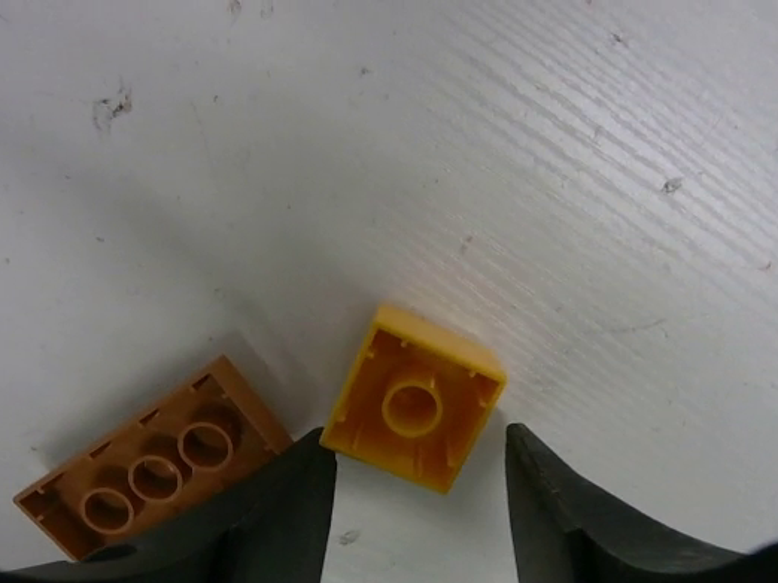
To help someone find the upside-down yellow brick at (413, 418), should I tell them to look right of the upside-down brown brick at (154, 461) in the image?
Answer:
Yes
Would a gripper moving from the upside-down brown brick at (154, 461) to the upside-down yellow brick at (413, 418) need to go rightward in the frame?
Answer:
Yes
